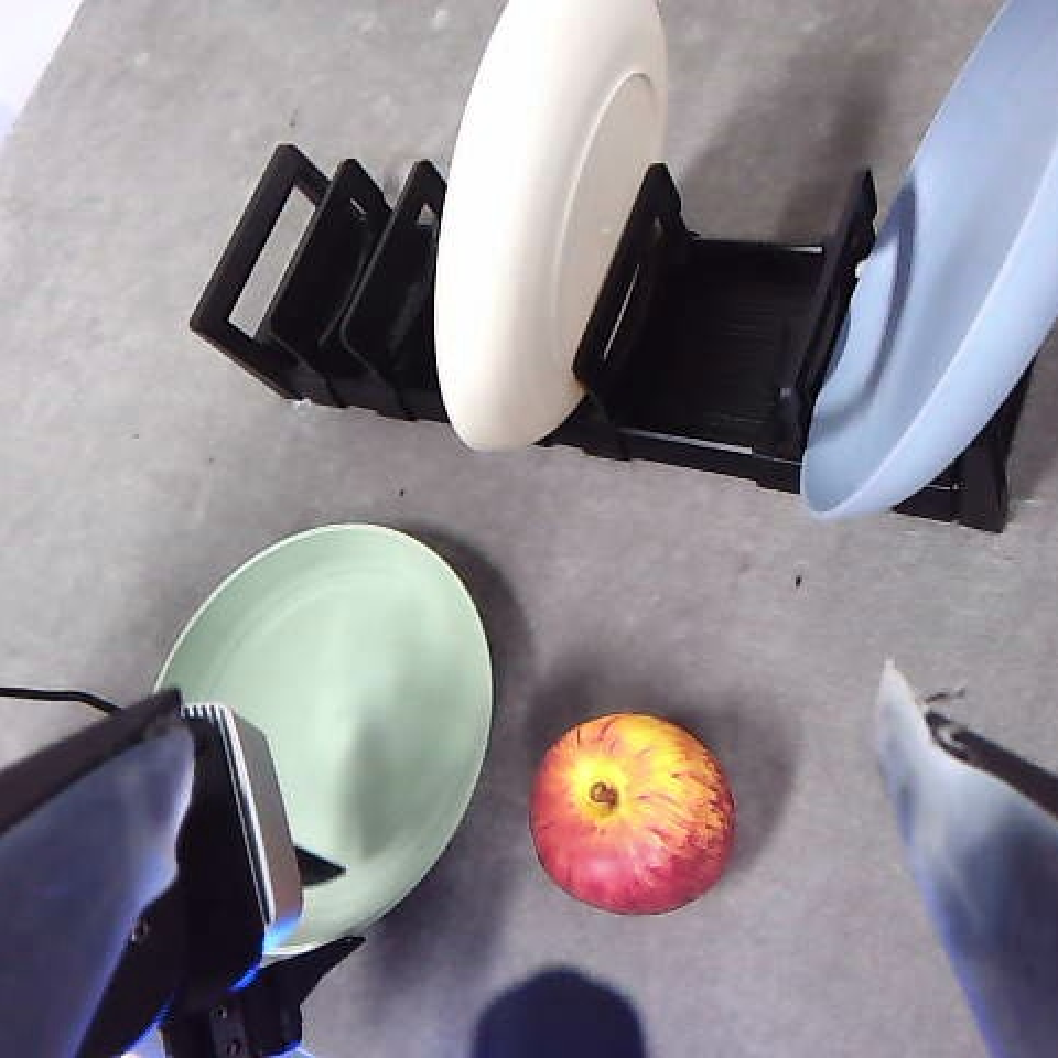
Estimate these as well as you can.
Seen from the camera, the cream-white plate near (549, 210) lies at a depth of 337 millimetres.
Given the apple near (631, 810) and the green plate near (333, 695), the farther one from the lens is the green plate.
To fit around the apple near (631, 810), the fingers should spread 74 millimetres.
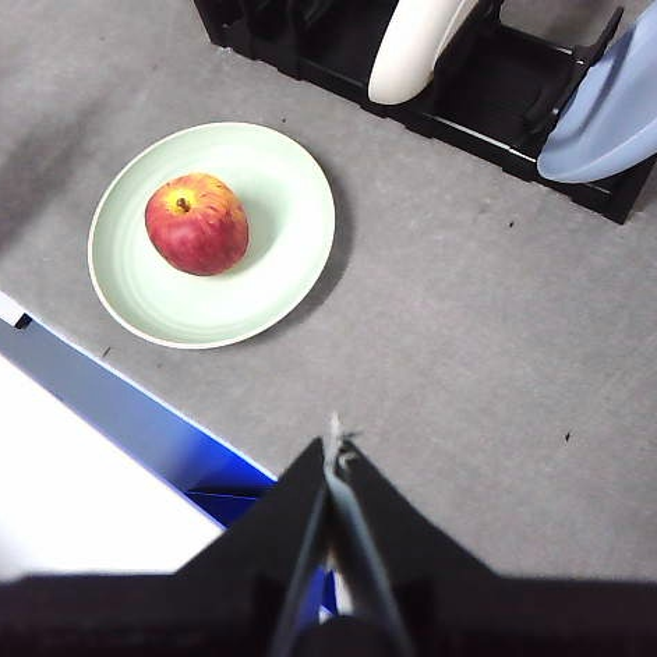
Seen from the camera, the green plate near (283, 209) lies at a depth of 510 millimetres.
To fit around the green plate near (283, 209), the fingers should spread 195 millimetres.
